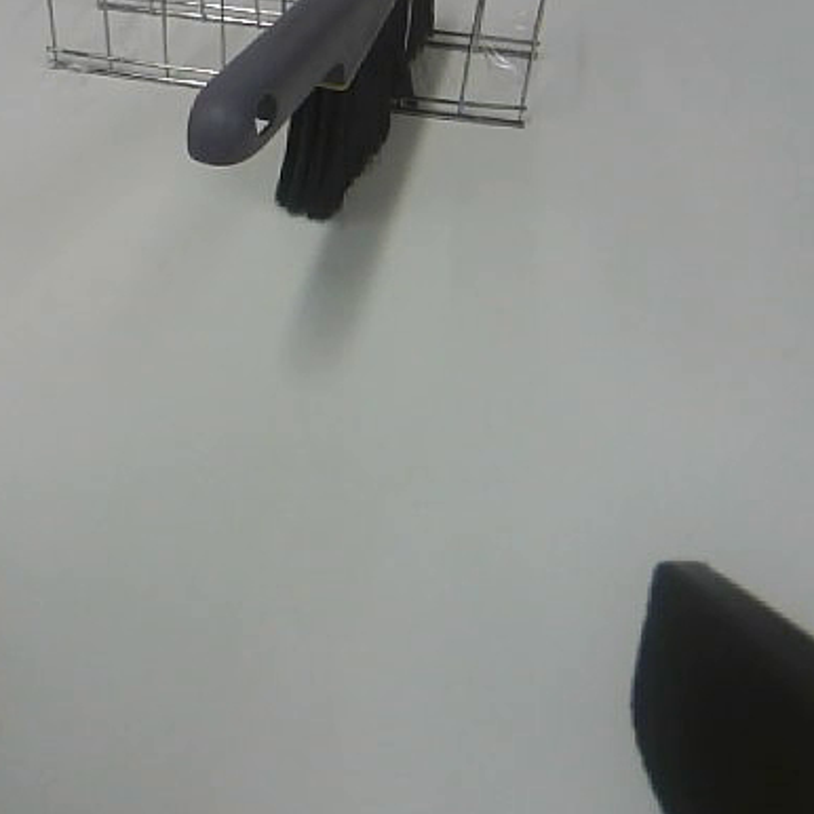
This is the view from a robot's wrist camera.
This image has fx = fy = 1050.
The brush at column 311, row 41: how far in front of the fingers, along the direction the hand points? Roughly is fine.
38 cm

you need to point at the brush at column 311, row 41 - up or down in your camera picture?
up

